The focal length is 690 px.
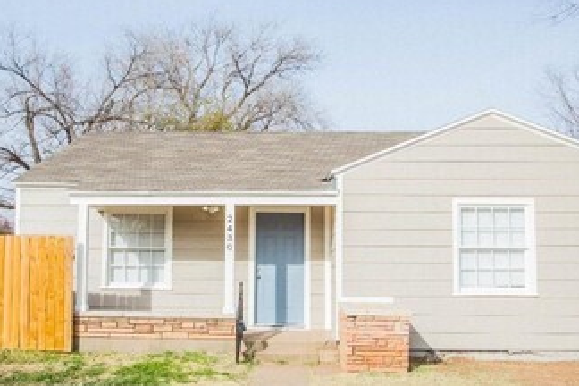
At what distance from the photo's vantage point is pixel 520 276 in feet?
37.1

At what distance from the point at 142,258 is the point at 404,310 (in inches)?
204

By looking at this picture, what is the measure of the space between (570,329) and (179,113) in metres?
25.7

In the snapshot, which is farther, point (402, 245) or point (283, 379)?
point (402, 245)

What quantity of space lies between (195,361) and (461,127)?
18.6 feet

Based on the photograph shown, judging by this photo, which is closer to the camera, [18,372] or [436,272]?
[18,372]

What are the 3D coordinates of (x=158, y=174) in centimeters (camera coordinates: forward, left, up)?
(1323, 254, 36)

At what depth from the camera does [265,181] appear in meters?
12.5

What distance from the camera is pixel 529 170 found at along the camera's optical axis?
1144cm

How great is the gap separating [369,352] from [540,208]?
12.7 ft

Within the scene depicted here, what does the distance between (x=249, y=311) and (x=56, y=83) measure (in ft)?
77.0

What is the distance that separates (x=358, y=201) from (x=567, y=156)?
3470 mm

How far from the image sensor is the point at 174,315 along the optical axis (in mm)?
11356

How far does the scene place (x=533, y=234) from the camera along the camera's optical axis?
1133 cm

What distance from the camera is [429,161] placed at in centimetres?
1142

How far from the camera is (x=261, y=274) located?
13.0 meters

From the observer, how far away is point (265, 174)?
13051 mm

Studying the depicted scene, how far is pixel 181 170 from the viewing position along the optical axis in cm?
1351

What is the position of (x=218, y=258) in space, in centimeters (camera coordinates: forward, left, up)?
(1307, 136, -125)

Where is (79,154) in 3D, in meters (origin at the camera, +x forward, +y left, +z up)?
(14.88, 4.59, 0.83)
